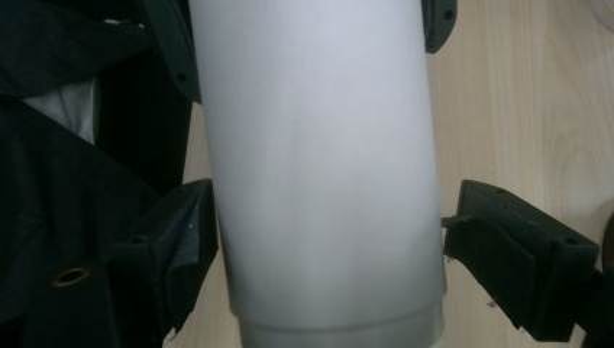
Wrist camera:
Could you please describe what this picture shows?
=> A large, pale grey-white cylindrical object sits between black gripper parts above a light wood-grain surface, with dark fabric on the left.
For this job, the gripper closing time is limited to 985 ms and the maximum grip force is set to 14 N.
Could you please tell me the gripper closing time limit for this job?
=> 985 ms
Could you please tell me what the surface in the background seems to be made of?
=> It seems to be made of light-coloured wood or a wood-look laminate.
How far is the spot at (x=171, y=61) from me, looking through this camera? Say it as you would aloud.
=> ten centimetres
